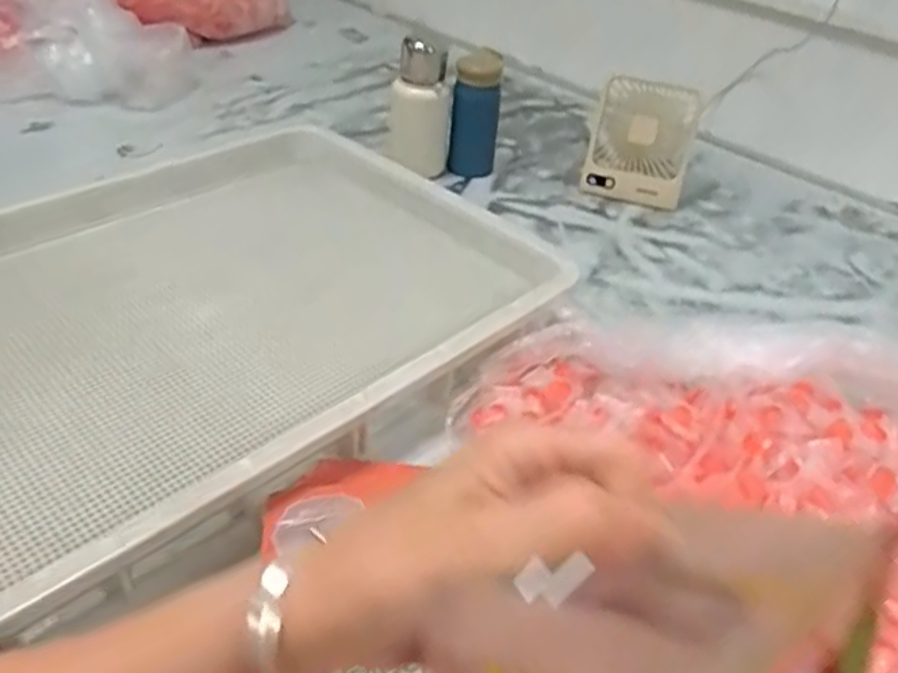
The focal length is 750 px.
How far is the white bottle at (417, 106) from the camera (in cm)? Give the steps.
Opposite edges: (426, 40), (415, 172)
True size ≈ 18.5 cm
Size in pixels = sqrt((426 - 415)^2 + (172 - 40)^2) = 132 px
Distance from the camera = focal length * true size / size in pixels = 750 * 18.5 / 132 = 105.1 cm
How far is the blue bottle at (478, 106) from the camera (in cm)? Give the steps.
Opposite edges: (481, 48), (469, 179)
True size ≈ 18.5 cm
Size in pixels = sqrt((481 - 469)^2 + (179 - 48)^2) = 132 px
Distance from the camera = focal length * true size / size in pixels = 750 * 18.5 / 132 = 105.1 cm
